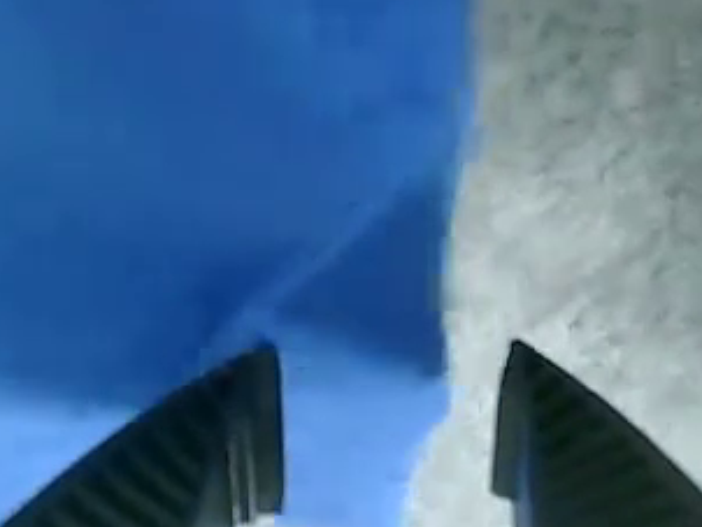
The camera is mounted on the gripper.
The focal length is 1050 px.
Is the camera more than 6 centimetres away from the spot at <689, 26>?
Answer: yes
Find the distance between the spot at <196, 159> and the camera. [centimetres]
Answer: ~13.5 centimetres
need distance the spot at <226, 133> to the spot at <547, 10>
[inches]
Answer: ~1.7 inches
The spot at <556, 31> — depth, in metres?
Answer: ~0.135 metres
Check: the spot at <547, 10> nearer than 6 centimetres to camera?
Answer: no
